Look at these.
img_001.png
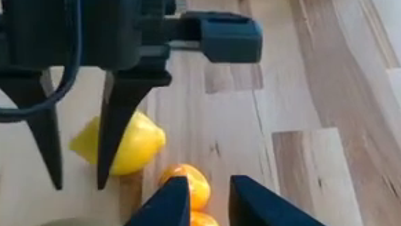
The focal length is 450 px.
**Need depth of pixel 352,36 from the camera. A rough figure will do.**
36cm.

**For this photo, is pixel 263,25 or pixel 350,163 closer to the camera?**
Pixel 350,163.

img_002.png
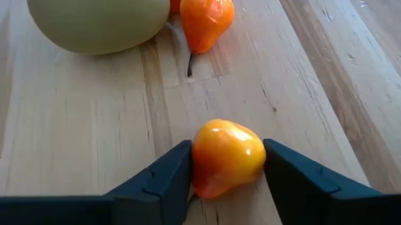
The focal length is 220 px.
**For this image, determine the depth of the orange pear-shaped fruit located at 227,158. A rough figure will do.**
9cm.

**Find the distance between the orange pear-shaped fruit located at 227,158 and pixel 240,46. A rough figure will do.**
8cm.

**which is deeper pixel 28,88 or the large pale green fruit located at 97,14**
Pixel 28,88.

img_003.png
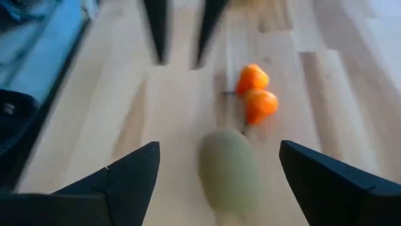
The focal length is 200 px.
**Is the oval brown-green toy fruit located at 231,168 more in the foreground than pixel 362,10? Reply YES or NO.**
YES.

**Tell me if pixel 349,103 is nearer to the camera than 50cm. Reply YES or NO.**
YES.

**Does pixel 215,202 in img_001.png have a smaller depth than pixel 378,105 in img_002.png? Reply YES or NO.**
NO.

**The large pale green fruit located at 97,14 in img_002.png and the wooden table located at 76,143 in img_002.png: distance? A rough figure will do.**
7cm.

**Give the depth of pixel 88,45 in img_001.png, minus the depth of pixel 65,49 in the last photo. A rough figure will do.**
-17cm.

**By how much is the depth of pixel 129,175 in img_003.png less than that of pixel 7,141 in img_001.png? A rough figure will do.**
26cm.

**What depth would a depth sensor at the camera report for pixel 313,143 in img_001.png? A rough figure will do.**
30cm.

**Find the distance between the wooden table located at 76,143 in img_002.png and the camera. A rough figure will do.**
12cm.

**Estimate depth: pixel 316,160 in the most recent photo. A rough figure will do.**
8cm.

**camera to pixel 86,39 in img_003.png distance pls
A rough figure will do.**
32cm.

